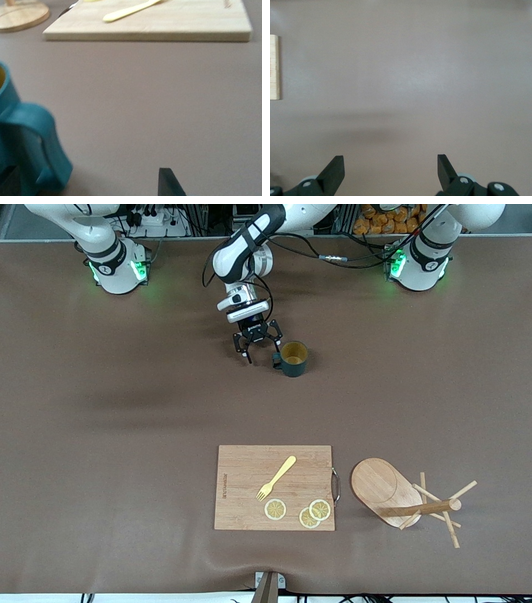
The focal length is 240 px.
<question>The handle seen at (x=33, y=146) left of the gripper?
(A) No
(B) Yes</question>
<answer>B</answer>
